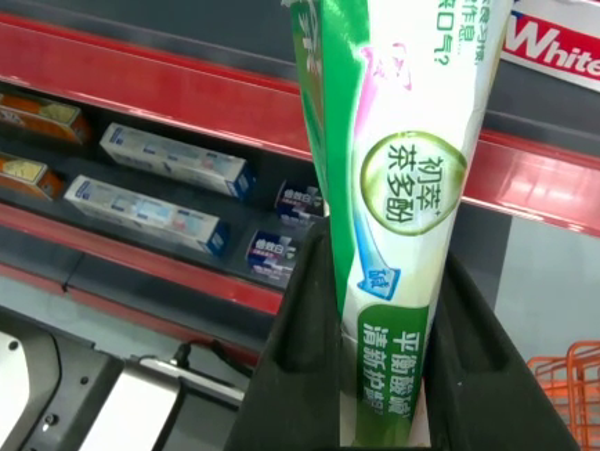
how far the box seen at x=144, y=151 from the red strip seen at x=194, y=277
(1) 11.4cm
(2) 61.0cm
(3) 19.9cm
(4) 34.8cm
3

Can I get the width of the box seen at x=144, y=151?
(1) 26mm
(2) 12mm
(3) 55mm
3

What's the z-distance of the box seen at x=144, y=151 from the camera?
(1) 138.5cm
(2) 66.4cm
2

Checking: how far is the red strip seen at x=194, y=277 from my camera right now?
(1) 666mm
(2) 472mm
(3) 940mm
1

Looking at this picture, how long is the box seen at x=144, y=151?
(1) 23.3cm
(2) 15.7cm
1

